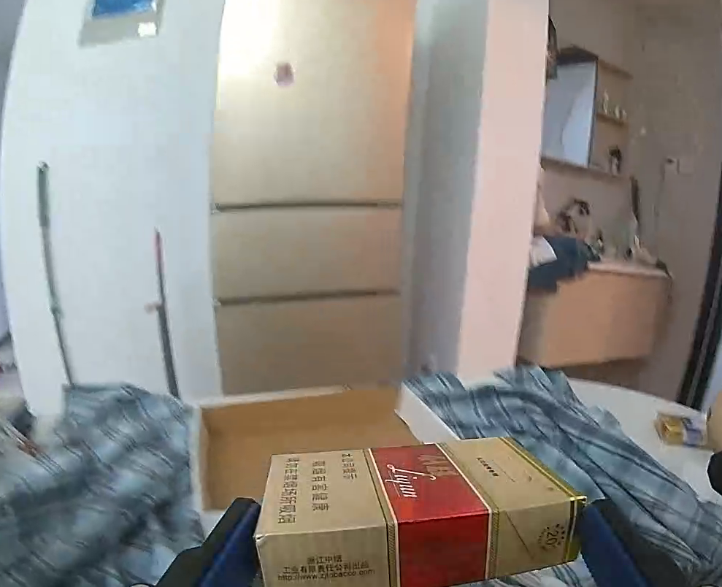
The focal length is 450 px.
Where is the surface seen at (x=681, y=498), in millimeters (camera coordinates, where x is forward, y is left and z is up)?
(312, -303, -184)

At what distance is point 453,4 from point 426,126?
21.09 inches

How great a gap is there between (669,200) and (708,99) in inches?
23.46

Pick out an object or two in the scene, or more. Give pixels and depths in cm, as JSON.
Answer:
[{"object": "blue plaid shirt", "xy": [60, 472], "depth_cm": 31.8}, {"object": "open shallow cardboard box", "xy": [293, 436], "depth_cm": 47.9}, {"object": "gold-and-red cigarette pack", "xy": [417, 523], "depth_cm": 9.7}]

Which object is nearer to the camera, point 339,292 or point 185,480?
point 185,480

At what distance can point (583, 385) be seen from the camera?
25.27 inches

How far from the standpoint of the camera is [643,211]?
6.501 ft

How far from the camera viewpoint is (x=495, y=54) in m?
1.282

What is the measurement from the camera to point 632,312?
1.666 m

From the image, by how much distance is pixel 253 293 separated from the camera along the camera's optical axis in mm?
1199

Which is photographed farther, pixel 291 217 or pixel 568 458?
pixel 291 217

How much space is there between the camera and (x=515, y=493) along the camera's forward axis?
0.107 m

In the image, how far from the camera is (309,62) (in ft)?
3.580

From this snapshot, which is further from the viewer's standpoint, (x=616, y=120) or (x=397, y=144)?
(x=616, y=120)

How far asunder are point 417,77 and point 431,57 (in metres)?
0.104

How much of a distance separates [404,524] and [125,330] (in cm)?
177.1

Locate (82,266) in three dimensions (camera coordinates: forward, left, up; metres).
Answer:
(1.497, 1.080, 0.157)

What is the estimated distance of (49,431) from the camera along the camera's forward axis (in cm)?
46.5
